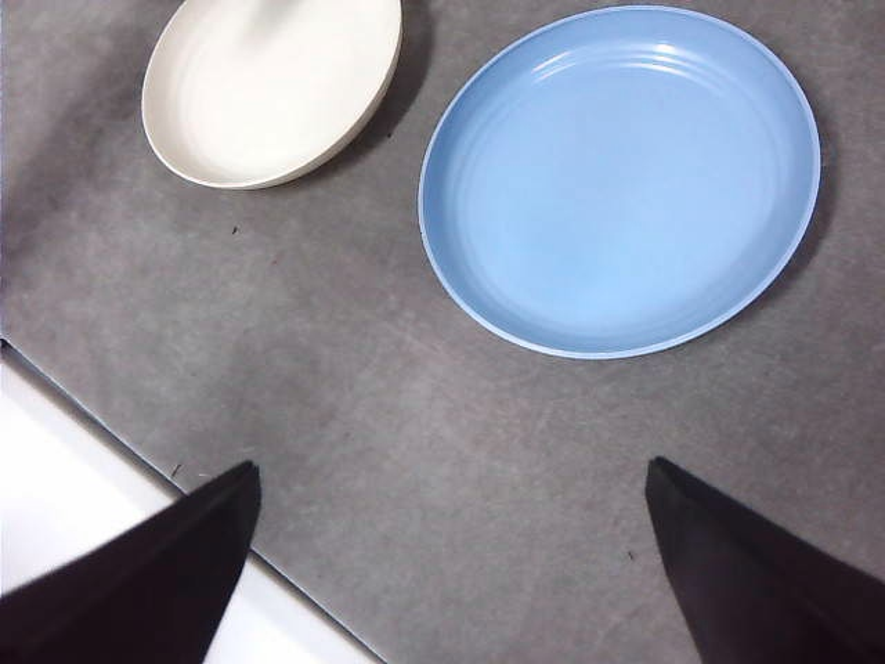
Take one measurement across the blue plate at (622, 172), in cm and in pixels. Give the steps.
Actual span ~ 19.8 cm
Edges: (421, 182), (817, 182)
Span in the image = 817 - 421 = 396 px
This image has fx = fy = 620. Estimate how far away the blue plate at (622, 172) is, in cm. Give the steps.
Depth = focal length * actual span / span in the image = 620 * 19.8 / 396 = 31.0 cm
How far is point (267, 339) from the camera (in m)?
0.39
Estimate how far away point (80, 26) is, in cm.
53.3
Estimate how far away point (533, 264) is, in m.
0.34
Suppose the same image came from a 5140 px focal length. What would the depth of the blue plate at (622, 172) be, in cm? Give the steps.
Depth = focal length * actual span / span in the image = 5140 * 19.8 / 396 = 257.0 cm
